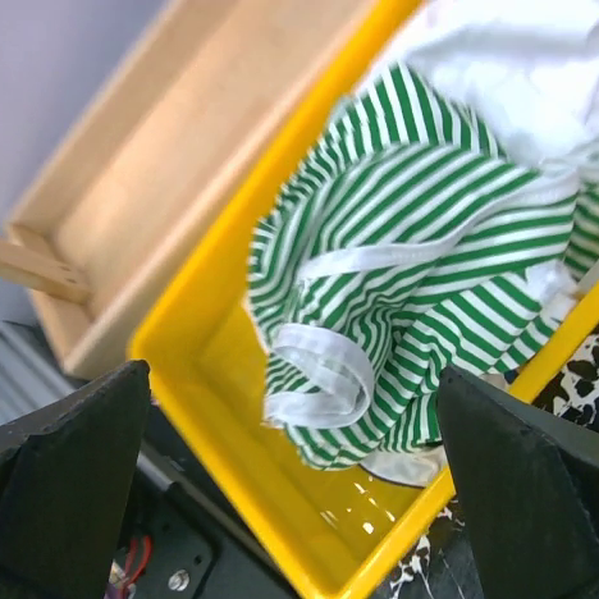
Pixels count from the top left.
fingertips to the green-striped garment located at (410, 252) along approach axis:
9.3 cm
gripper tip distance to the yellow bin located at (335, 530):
21.9 cm
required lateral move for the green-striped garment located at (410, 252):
Right
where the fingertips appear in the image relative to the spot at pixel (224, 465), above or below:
Above
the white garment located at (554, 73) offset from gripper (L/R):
Right: 14.0 cm
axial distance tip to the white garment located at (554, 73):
18.3 cm
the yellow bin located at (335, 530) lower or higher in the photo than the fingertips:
Lower
